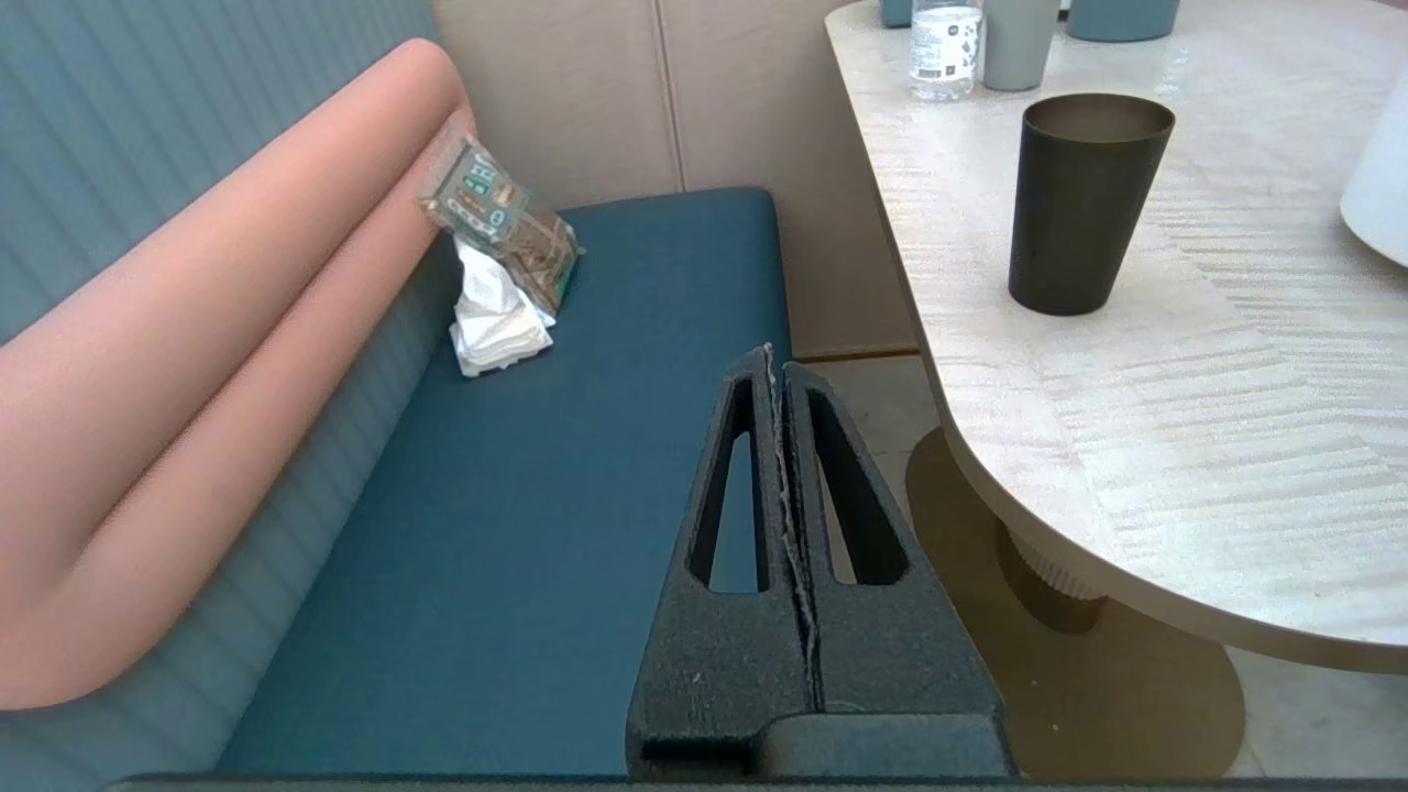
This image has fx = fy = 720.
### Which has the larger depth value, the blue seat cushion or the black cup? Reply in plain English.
For the blue seat cushion versus the black cup, the deeper object is the blue seat cushion.

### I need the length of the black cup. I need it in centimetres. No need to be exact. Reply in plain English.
The length of the black cup is about 13cm.

